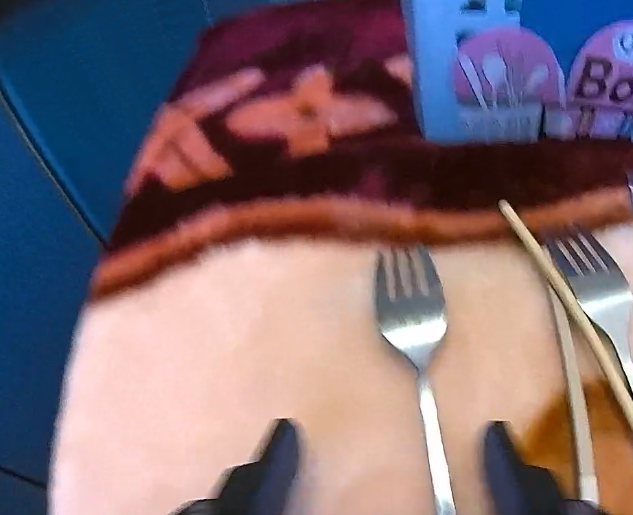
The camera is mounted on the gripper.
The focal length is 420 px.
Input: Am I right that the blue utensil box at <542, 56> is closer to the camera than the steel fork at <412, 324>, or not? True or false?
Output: False.
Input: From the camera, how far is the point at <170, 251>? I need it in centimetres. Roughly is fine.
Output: 20
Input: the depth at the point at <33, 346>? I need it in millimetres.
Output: 501
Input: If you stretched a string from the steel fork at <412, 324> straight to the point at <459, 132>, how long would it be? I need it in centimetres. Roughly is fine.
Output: 12
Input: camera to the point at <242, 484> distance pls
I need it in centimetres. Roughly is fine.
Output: 9
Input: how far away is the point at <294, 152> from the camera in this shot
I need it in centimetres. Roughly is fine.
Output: 25
